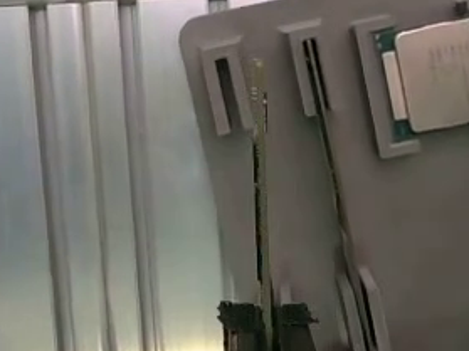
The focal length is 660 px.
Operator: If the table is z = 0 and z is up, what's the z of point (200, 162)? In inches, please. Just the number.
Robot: 0.0
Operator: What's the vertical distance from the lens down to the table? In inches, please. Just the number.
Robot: 11.6
